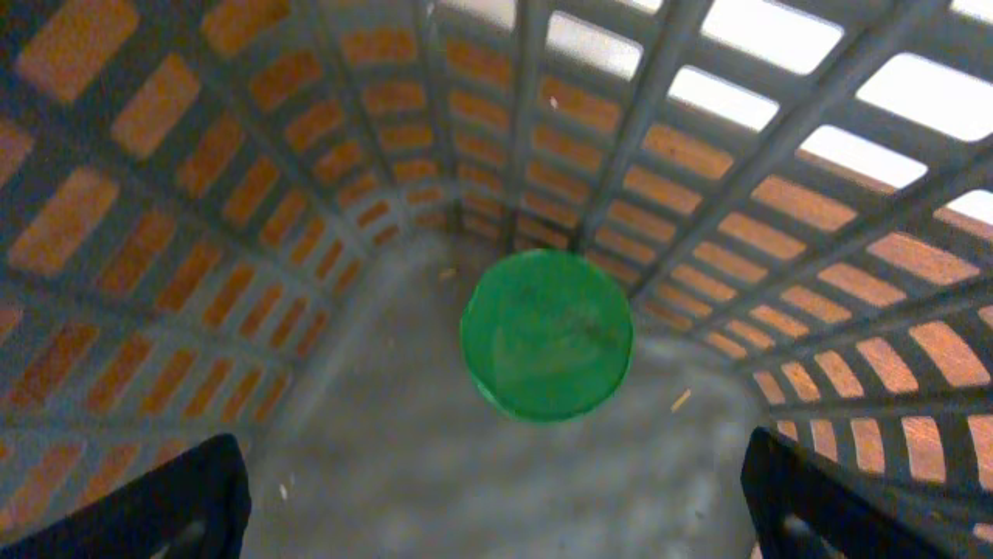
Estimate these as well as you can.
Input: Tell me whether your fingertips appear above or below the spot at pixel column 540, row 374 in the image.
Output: below
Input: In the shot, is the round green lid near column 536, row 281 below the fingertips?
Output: no
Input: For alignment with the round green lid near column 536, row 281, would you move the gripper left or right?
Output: right
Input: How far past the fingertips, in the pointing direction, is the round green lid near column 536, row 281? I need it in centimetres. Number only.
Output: 12
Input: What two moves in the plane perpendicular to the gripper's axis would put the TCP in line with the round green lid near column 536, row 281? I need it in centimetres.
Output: right 2 / down 2
